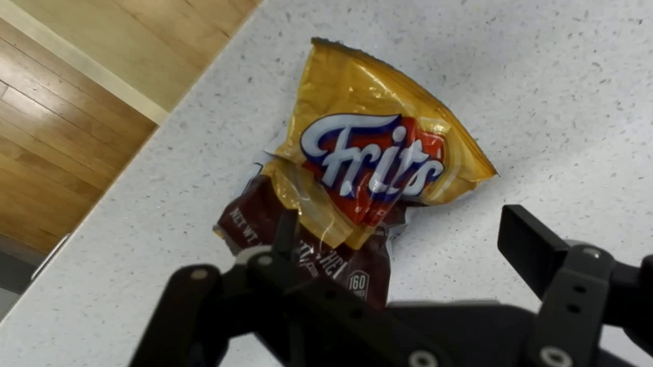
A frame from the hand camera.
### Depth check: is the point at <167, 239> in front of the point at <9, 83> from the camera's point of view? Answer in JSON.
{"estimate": true}

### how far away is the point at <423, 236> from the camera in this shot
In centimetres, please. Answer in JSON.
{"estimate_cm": 24.1}

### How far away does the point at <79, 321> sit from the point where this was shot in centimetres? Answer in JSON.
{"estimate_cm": 27.1}

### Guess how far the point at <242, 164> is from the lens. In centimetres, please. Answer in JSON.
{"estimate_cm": 20.0}

